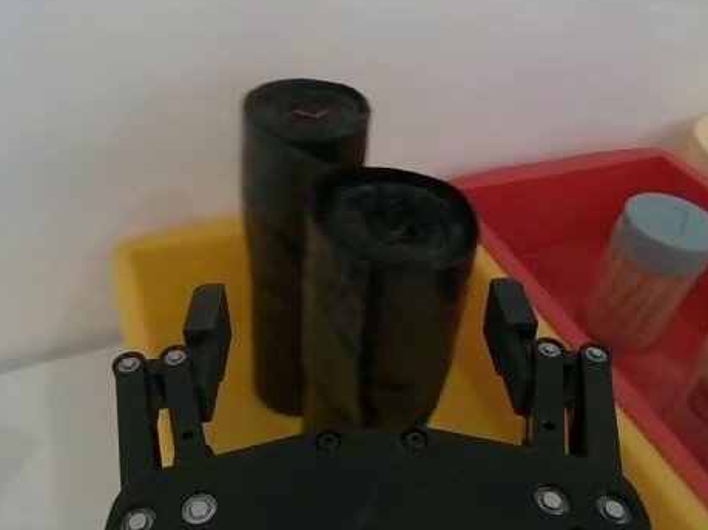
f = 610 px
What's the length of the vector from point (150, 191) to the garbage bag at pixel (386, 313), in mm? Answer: 178 mm
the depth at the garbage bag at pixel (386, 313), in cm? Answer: 15.9 cm
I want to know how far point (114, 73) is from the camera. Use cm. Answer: 24.9 cm
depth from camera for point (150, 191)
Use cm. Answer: 29.2 cm
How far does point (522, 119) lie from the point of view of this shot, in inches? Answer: 15.0 in
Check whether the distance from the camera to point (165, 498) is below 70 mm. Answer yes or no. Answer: no
